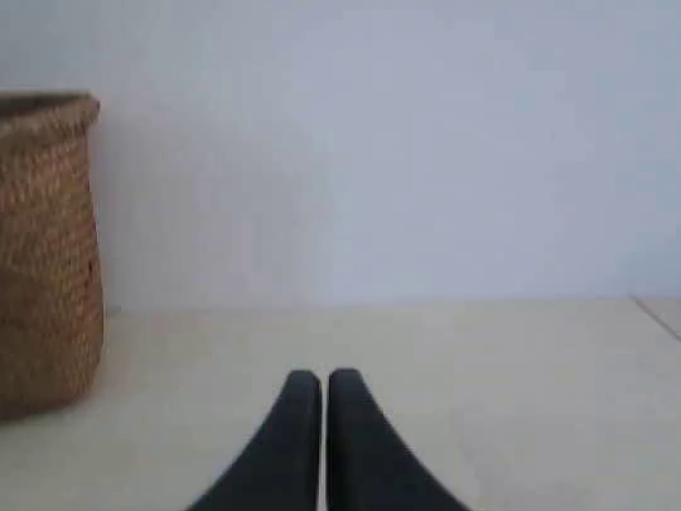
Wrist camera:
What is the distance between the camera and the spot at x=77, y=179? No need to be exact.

505 millimeters

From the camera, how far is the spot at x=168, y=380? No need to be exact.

573 millimeters

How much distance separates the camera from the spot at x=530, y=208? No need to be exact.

653 millimeters

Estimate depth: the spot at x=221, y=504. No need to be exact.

72 millimeters

